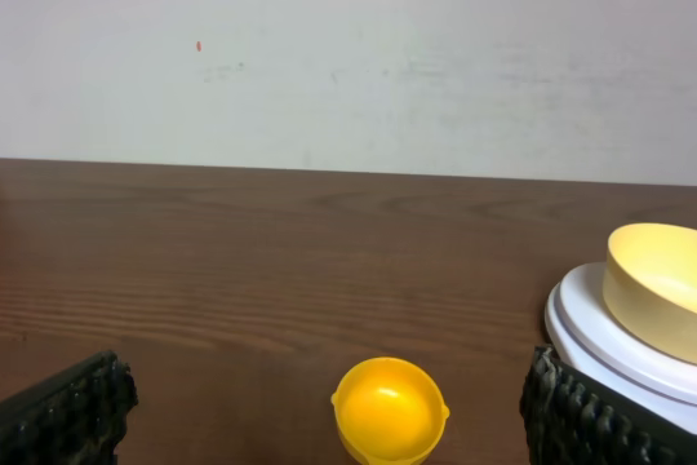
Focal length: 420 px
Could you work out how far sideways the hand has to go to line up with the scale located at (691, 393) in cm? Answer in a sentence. With respect to the gripper tips, the lateral displacement of the scale is 22.1 centimeters right.
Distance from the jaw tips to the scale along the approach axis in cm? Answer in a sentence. The along-axis distance from the fingertips to the scale works out to 11.5 centimeters.
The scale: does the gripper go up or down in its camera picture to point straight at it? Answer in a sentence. Seen from the hand camera, aiming at the scale calls for a shift down.
